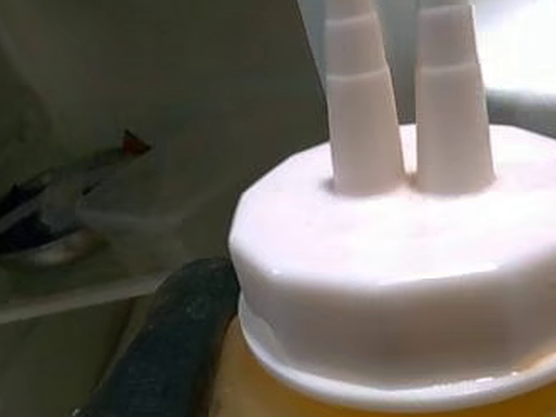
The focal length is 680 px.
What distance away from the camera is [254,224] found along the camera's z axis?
66 millimetres

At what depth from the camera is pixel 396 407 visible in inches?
2.13

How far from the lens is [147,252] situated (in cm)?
43.6

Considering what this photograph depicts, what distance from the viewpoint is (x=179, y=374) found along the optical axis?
62 millimetres

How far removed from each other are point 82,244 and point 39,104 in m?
0.220

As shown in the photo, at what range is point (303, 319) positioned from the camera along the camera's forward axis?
0.057 metres

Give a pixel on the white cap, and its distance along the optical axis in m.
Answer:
(421, 262), 0.053 m

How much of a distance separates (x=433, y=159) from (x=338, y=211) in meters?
0.010

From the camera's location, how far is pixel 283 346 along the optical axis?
60mm

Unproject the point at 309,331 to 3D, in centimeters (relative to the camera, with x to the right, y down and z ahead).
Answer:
(0.3, 1.0, 5.7)

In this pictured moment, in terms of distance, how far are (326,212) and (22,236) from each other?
1.601ft

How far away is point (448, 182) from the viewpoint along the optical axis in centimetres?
6.2

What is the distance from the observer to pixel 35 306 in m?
0.469

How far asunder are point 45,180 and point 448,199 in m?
0.565

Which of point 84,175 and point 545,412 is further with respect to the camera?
point 84,175

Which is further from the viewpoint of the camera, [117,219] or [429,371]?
[117,219]

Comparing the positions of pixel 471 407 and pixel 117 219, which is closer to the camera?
pixel 471 407

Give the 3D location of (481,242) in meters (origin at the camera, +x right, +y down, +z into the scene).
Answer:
(0.017, 0.003, 0.054)
